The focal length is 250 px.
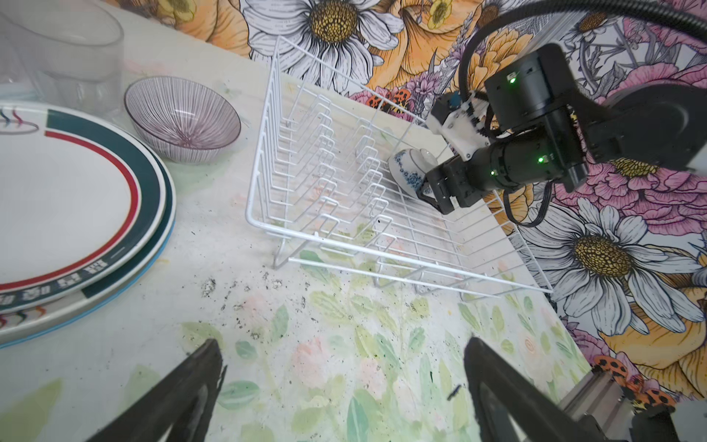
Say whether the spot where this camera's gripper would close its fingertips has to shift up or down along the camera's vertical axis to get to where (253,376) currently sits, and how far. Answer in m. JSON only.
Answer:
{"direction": "down", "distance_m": 0.090}

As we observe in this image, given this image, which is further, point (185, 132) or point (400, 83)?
point (400, 83)

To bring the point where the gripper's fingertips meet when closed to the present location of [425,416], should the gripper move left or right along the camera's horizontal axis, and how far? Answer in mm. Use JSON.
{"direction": "right", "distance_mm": 95}

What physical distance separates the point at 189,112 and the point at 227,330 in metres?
0.260

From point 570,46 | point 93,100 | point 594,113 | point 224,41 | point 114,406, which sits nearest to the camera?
point 114,406

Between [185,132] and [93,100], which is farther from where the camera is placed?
[185,132]

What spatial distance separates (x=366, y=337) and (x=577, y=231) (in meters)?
0.659

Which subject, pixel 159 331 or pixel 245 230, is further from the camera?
pixel 245 230

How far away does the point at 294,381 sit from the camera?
24.3 centimetres

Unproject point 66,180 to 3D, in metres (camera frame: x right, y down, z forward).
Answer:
(-0.244, -0.026, 0.217)

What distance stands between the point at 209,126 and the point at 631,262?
0.877 metres

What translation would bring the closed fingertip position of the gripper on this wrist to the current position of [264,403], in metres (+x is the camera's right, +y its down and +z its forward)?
(-0.071, 0.109, 0.128)

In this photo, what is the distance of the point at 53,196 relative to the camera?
0.207m

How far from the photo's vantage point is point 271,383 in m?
0.233

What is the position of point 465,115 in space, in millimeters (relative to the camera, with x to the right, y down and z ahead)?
(166, -125, 339)

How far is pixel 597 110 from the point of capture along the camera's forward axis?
23.0 cm

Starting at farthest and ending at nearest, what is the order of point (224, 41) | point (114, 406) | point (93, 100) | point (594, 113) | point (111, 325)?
point (224, 41) > point (93, 100) > point (594, 113) > point (111, 325) > point (114, 406)

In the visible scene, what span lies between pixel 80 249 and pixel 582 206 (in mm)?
916

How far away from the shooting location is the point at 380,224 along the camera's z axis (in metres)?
0.442

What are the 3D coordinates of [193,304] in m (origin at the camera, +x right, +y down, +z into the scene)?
(-0.144, 0.081, 0.236)

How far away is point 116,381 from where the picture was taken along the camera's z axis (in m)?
0.185

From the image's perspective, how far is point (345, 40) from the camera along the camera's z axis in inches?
22.32

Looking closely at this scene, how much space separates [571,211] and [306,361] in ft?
2.460

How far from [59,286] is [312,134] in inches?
15.34

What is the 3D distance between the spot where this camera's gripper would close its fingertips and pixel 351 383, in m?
0.213

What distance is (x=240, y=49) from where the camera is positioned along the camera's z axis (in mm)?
521

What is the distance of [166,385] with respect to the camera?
0.070 m
